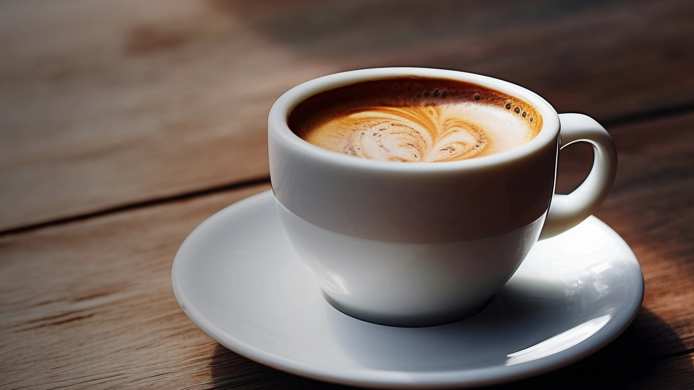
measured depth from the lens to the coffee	329 mm
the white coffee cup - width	99 mm
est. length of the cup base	49 mm
